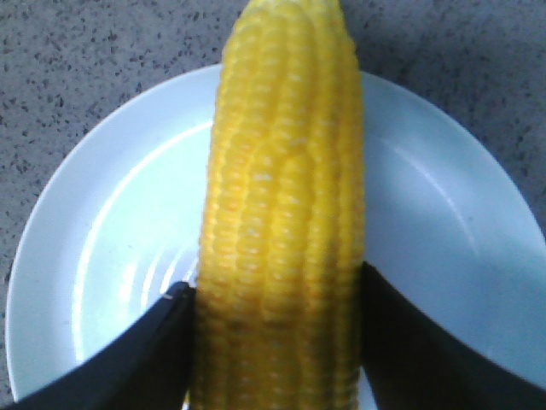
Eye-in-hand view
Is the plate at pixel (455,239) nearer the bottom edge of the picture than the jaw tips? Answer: No.
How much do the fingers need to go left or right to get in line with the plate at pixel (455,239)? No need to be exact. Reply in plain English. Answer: Something like 61 mm to the right.
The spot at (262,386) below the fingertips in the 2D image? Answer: Yes.
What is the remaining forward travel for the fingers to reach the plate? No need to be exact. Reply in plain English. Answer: 33 mm from the fingertips.
